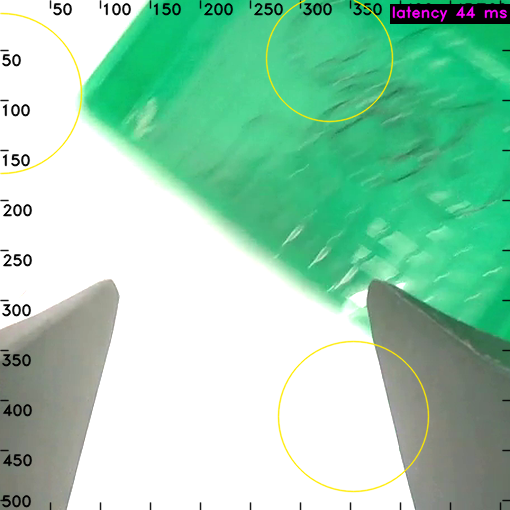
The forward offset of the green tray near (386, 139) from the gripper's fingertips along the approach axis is 214 mm.
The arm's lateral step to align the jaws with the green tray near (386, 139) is 117 mm to the right.
